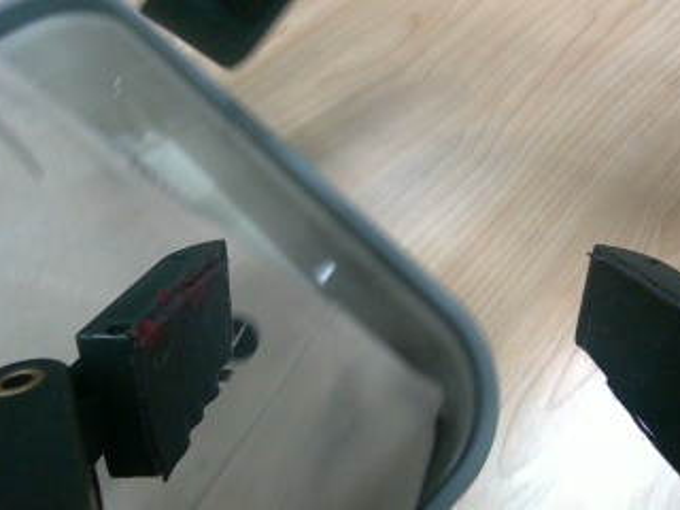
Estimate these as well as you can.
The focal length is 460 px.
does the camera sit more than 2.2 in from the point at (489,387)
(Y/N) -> Y
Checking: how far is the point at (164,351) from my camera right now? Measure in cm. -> 7.2
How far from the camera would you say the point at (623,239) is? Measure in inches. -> 9.7
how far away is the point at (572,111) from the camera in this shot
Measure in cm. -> 28.7
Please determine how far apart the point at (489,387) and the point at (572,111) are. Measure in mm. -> 231
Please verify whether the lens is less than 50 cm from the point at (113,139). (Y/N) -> Y
